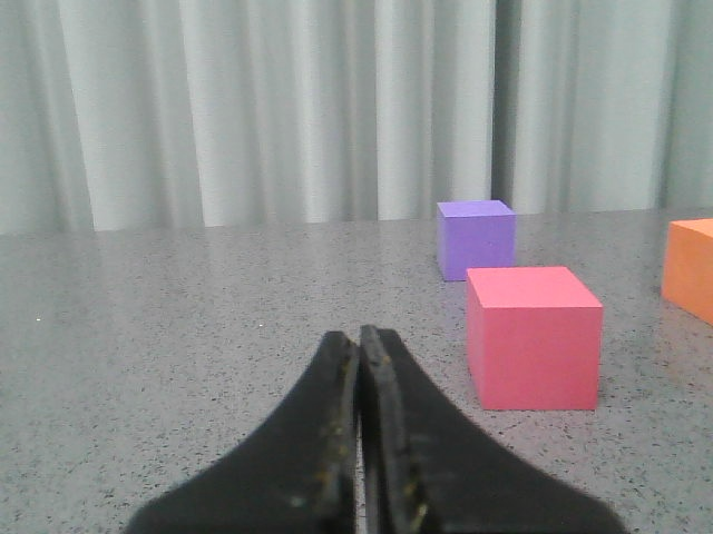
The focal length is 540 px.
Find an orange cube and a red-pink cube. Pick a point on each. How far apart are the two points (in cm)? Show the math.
Orange cube: at (686, 286), depth ≈ 40.5 cm
Red-pink cube: at (533, 317), depth ≈ 27.9 cm
Offset in the image plane ≈ 15.3 cm
Depth offset = 40.5 − 27.9 = 12.6 cm
Distance = √(offset in the image plane² + depth offset²) = √(15.3² + 12.6²) = 19.8 cm
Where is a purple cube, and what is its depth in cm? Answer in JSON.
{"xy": [476, 230], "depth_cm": 47.3}
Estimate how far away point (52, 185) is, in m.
0.733
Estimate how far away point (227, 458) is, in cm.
7.0
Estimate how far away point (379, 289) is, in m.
0.475
